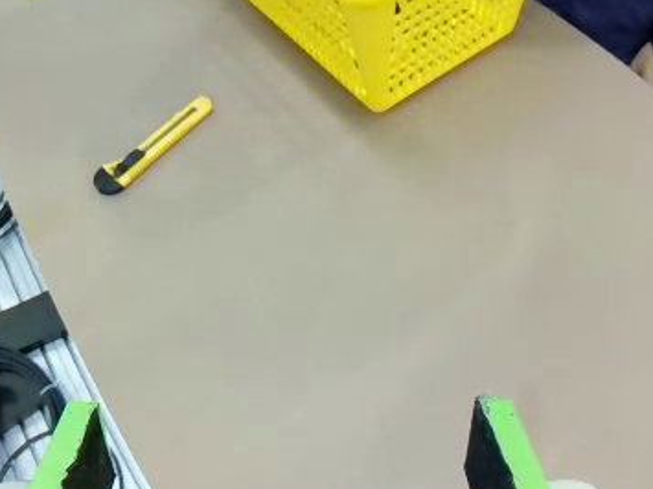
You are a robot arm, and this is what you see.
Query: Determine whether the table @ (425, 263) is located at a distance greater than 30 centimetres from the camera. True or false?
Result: true
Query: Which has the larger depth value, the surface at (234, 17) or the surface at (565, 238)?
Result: the surface at (234, 17)
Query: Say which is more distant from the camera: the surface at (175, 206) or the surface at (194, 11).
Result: the surface at (194, 11)
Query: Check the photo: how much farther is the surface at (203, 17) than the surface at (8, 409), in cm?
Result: 20.8 centimetres
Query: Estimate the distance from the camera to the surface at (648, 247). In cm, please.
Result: 51.1 centimetres
